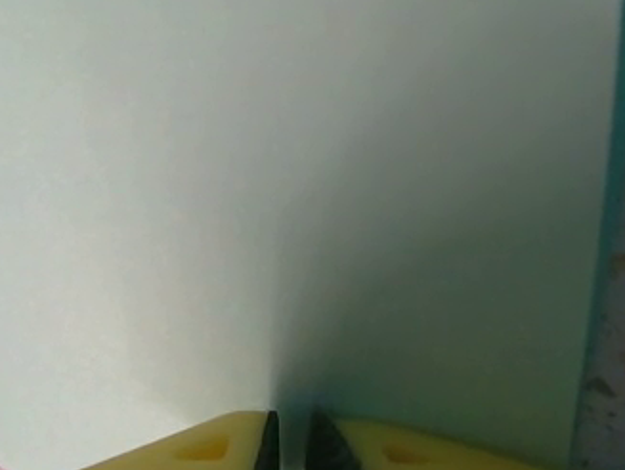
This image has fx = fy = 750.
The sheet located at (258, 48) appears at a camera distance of 7.3 centimetres.
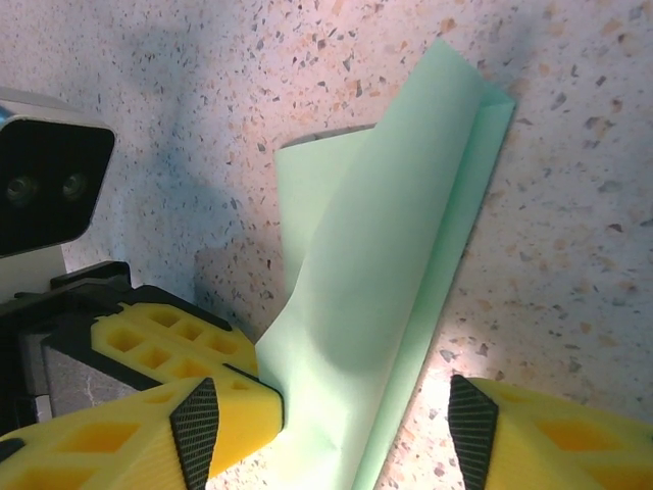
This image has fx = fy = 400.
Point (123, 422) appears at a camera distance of 6.9 centimetres.
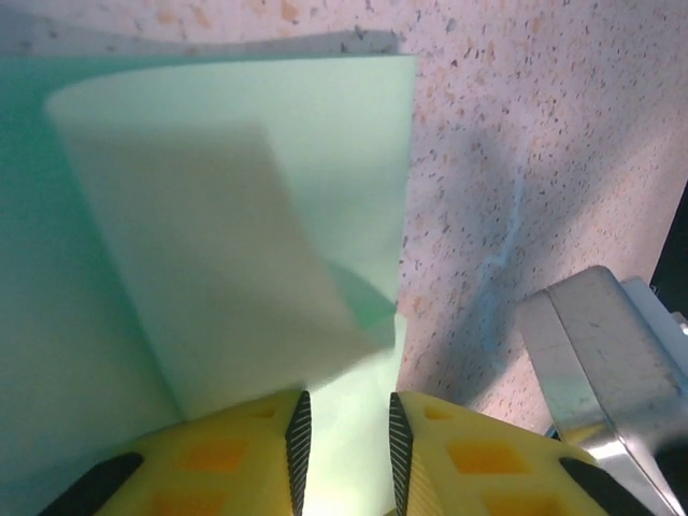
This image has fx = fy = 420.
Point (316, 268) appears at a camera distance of 8.2 centimetres.
